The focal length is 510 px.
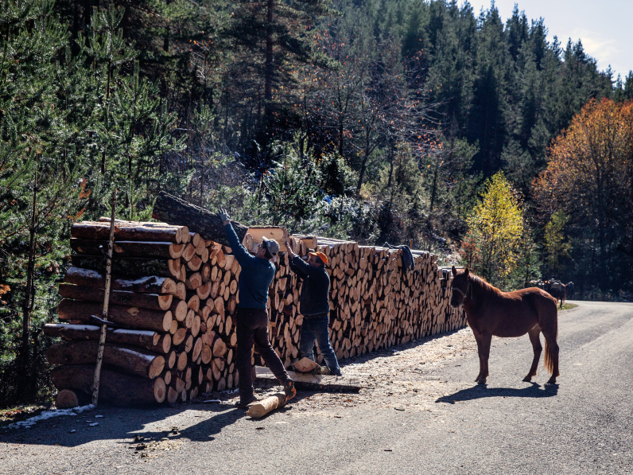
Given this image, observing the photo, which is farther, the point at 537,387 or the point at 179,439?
the point at 537,387

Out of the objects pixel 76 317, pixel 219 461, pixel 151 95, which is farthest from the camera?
pixel 151 95

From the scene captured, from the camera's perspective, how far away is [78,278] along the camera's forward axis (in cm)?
635

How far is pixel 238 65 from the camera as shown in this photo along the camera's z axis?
23487mm

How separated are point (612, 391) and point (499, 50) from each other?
73.3m

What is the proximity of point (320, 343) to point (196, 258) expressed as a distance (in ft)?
8.75

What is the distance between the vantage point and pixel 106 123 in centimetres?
942

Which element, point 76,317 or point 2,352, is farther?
point 2,352

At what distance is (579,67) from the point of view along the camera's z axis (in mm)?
63569

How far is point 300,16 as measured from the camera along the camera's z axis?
23.1 m

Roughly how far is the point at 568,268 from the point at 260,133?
36090 mm

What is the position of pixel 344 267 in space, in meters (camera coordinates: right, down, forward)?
(0.58, 0.61, 10.42)

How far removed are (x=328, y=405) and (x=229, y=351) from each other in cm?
177

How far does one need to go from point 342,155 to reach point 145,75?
970 cm

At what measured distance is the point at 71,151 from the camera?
8570mm

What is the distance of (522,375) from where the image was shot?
29.4 ft

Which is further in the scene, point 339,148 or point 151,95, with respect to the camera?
point 339,148

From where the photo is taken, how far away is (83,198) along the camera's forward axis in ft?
28.1

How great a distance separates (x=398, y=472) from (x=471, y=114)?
64321 mm

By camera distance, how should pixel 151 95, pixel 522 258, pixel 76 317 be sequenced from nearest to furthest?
1. pixel 76 317
2. pixel 151 95
3. pixel 522 258

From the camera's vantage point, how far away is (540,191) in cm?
4846

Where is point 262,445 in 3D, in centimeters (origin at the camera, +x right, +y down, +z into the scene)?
(-51, 194, 477)

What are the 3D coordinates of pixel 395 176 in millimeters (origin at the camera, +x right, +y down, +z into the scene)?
(4670, -3613, 30176)
